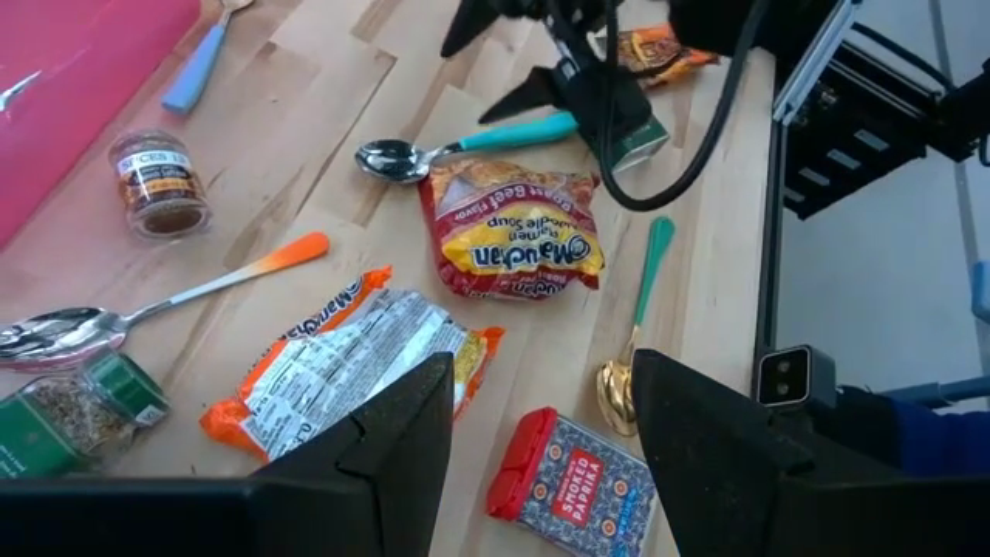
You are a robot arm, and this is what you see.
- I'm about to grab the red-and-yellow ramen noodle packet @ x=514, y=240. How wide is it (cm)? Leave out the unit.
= 11.7
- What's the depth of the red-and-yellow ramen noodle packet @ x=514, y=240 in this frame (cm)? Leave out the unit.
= 32.8
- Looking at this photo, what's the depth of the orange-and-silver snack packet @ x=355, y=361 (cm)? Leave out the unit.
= 27.0
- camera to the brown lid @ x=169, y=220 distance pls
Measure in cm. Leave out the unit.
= 28.1
